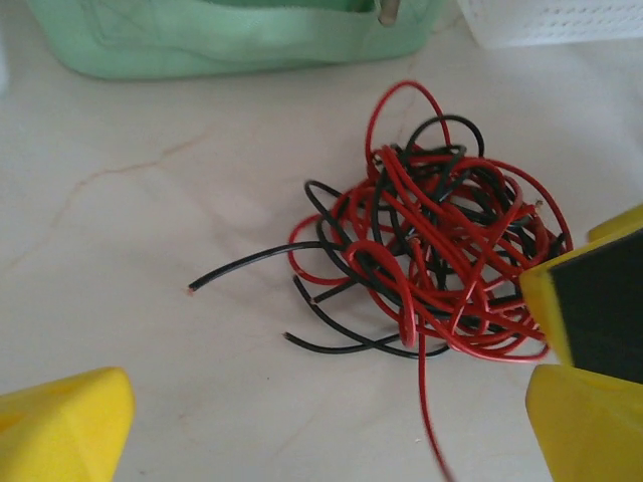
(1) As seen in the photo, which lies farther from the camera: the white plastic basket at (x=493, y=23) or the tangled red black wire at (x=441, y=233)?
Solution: The white plastic basket is further.
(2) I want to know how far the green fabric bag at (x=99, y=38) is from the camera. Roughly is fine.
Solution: It's about 0.20 metres away.
